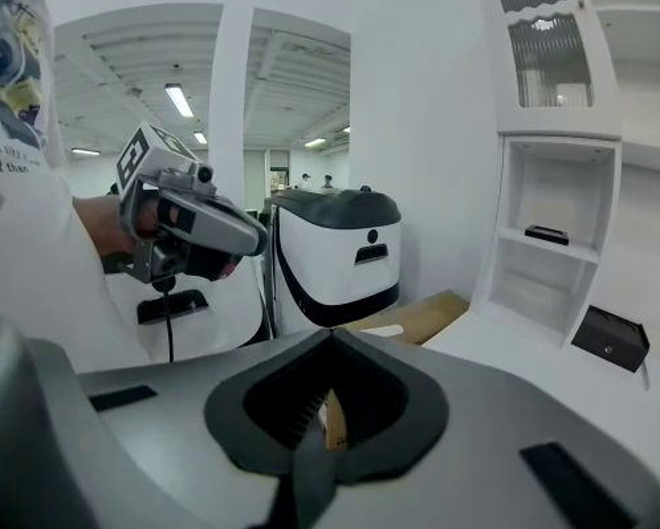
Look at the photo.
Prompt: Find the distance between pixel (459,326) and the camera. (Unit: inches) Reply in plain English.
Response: The camera is 18.6 inches from pixel (459,326).

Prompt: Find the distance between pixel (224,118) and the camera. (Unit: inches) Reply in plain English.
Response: The camera is 36.5 inches from pixel (224,118).

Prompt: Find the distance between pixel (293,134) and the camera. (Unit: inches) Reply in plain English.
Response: The camera is 127.8 inches from pixel (293,134).

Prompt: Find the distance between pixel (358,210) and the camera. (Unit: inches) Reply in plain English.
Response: The camera is 26.4 inches from pixel (358,210).

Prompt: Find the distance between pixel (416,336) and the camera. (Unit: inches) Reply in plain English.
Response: The camera is 22.4 inches from pixel (416,336).

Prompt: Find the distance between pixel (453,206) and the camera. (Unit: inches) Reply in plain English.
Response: The camera is 29.1 inches from pixel (453,206).

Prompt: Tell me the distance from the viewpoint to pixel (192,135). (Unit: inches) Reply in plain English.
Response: Its depth is about 130.3 inches.

